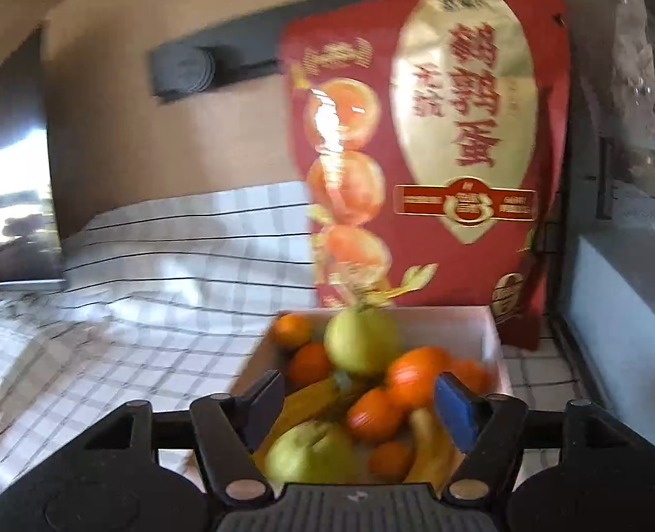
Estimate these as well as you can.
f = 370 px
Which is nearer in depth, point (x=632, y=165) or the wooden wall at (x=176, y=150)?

Point (x=632, y=165)

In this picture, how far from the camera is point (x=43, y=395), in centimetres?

36.5 cm

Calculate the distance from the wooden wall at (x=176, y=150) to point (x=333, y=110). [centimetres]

27.3 cm

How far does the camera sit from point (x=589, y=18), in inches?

7.4 in

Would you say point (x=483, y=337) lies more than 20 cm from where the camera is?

Yes

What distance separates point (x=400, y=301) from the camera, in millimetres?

343 mm

